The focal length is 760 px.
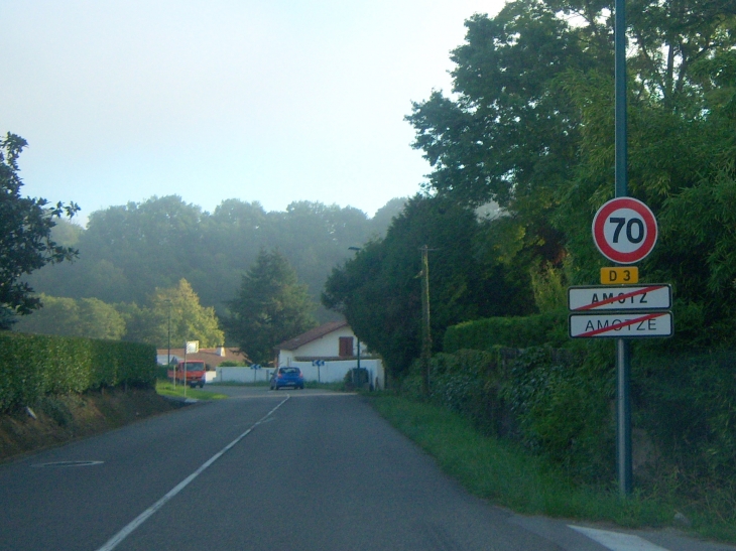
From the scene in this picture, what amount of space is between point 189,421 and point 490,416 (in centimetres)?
1201

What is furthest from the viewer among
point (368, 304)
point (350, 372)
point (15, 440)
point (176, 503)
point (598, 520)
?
point (350, 372)

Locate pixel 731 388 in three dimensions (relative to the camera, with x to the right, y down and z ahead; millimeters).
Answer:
(3709, 1152, 7738)

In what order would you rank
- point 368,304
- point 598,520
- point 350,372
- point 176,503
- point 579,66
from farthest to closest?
1. point 350,372
2. point 368,304
3. point 579,66
4. point 176,503
5. point 598,520

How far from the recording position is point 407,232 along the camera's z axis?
130 feet

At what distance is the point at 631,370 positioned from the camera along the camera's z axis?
934 centimetres

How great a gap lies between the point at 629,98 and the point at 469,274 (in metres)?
25.6

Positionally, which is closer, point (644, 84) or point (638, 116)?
point (638, 116)

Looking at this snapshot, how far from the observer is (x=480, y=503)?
353 inches

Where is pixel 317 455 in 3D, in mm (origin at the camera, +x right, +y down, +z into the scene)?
(-949, 3363, 14133)

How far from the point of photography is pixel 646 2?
19750 millimetres

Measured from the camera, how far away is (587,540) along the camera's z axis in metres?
6.79

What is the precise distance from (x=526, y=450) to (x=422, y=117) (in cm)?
1549

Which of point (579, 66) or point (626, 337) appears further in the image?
point (579, 66)

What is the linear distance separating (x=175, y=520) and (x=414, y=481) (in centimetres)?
388

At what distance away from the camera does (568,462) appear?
10289 millimetres

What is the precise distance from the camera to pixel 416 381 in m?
33.8

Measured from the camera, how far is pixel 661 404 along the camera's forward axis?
336 inches

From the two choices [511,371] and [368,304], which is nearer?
[511,371]

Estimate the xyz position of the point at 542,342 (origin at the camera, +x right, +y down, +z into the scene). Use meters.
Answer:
(4.10, 1.58, 17.77)

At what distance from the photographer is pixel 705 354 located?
27.4 ft

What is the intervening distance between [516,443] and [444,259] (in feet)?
77.4

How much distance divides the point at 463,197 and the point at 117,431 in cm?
1297
